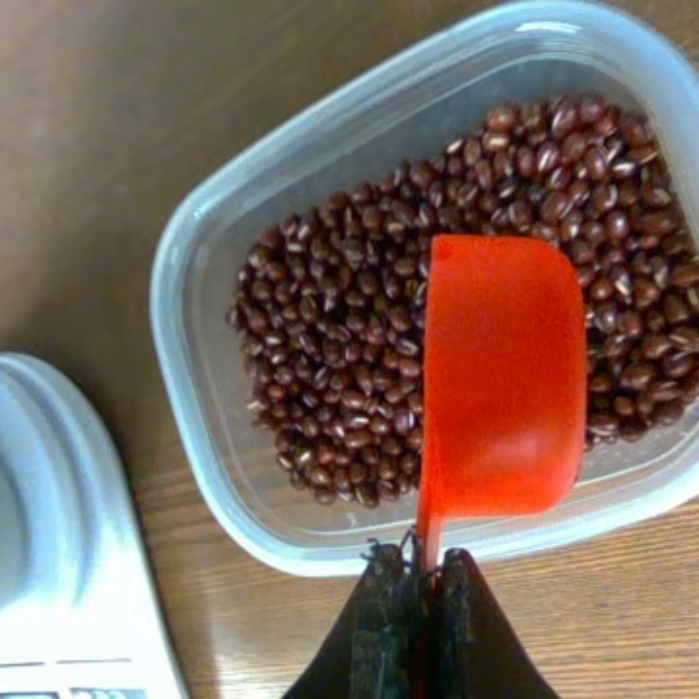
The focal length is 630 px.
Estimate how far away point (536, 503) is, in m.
0.10
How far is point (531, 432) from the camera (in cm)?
9.8
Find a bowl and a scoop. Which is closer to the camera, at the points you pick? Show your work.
Bowl: pixel (531, 49), depth ≈ 13.7 cm
Scoop: pixel (505, 313), depth ≈ 10.2 cm
Compare the depths: 10.2 < 13.7
Closer: scoop
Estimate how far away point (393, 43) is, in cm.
22.9
